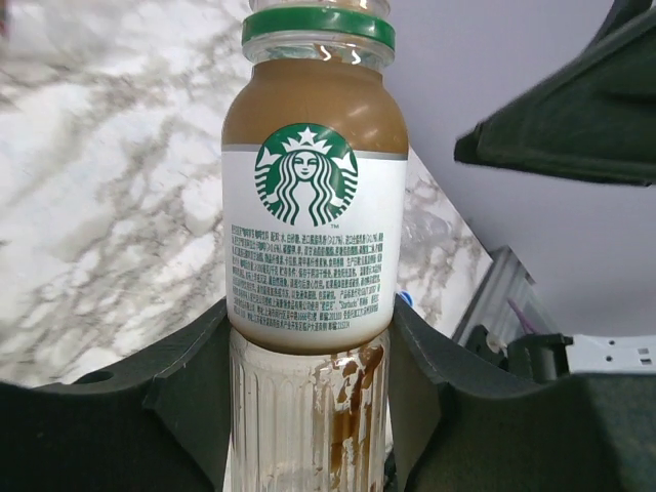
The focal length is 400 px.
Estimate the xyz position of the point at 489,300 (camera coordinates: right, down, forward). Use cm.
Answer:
(25.9, 8.2, 65.7)

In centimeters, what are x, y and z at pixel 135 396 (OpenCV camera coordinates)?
(-3.1, 2.3, 6.4)

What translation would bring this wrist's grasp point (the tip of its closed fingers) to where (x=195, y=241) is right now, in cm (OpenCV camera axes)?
(-12.6, -2.8, 24.1)

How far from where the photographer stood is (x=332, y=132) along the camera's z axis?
0.091m

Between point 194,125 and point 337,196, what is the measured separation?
1.298 ft

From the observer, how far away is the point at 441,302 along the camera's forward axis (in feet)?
1.912

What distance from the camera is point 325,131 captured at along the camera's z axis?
91 mm

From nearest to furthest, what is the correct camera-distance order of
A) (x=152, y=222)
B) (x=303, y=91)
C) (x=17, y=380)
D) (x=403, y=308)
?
(x=303, y=91) → (x=403, y=308) → (x=17, y=380) → (x=152, y=222)

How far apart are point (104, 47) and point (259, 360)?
437mm

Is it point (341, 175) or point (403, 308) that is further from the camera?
point (403, 308)

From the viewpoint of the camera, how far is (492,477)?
5.7 cm

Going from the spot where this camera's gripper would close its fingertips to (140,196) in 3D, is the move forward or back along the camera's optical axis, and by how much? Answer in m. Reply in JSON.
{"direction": "forward", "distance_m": 0.224}

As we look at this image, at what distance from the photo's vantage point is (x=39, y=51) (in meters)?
0.365

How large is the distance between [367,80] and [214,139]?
0.383 meters

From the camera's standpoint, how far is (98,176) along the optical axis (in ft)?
1.170

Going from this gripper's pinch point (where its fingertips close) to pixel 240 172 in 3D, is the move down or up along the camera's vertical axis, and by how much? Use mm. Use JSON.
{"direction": "up", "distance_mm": 38}

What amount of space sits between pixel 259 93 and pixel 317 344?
63mm

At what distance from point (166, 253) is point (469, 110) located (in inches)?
20.73

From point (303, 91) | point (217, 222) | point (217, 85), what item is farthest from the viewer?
point (217, 85)

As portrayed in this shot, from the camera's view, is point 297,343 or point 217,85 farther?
point 217,85

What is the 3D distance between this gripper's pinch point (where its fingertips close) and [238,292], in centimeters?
4.7

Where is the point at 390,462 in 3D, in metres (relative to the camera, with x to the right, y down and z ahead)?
(0.063, 0.228, 0.430)

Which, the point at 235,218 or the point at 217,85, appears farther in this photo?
the point at 217,85

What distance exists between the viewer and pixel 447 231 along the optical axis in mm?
661

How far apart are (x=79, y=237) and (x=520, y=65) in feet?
1.995

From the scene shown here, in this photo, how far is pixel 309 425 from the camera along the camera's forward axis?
10.7 cm

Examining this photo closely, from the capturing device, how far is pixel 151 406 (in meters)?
0.069
